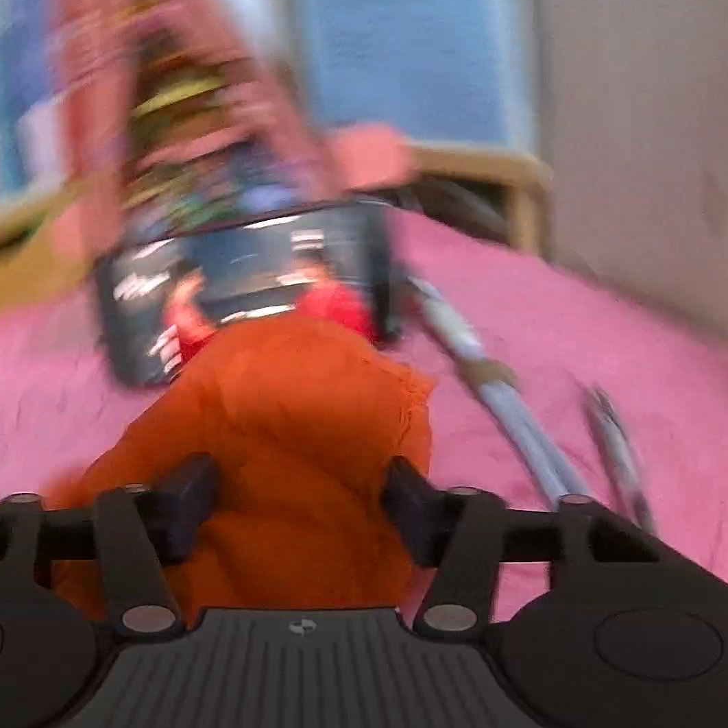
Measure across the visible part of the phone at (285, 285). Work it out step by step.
Real size ≈ 15.5 cm
Edge pixels: (101, 319), (395, 266)
Size in the image = √((395 − 101)² + (319 − 266)²) = 299 px
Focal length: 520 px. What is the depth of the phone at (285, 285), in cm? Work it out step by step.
Distance = focal length × real size / size in the image = 520 × 15.5 / 299 = 27.0 cm
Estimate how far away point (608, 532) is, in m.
0.074
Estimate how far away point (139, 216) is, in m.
0.264
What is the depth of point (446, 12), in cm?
24.4
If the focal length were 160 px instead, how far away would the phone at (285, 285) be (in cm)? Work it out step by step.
Distance = focal length × real size / size in the image = 160 × 15.5 / 299 = 8.3 cm
